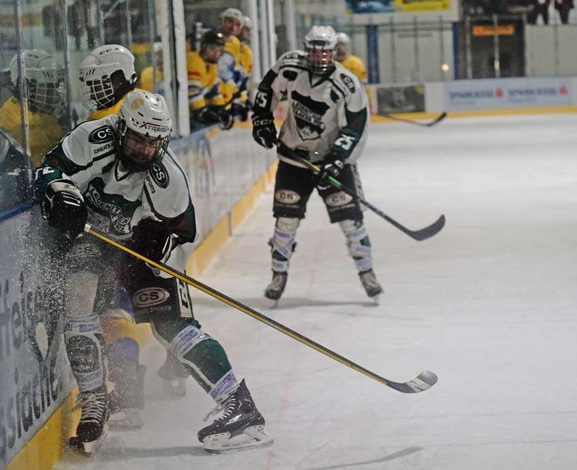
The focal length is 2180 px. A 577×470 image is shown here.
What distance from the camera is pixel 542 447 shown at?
6020 millimetres

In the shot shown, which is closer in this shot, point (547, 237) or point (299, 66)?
point (299, 66)

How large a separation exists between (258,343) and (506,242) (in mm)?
4732

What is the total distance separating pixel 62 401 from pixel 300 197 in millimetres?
3918

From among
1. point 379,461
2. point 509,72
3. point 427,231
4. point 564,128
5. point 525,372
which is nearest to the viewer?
point 379,461

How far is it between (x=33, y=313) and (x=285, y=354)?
8.65ft

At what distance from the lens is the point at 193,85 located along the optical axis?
1348 cm

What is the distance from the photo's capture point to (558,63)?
128ft

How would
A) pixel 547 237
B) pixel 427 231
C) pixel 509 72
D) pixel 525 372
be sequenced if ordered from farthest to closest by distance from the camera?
pixel 509 72
pixel 547 237
pixel 427 231
pixel 525 372

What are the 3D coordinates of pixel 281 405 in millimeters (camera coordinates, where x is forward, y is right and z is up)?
(7043, -23, -552)

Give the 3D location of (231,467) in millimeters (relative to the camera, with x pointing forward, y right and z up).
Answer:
(5902, -155, -629)

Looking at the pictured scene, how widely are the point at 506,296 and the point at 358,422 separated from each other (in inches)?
146

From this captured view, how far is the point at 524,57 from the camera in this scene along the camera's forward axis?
128ft

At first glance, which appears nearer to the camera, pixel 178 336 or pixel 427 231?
pixel 178 336

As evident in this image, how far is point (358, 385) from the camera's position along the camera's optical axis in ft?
24.5

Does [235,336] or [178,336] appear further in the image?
[235,336]

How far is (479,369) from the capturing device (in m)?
7.75

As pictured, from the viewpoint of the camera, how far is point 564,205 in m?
16.0

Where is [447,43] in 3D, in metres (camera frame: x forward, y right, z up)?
(39.06, 2.84, 3.42)

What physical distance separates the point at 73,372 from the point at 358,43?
33.3 meters

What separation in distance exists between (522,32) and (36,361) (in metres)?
34.1

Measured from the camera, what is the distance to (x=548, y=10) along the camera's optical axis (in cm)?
3981

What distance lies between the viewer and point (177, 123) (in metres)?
11.2
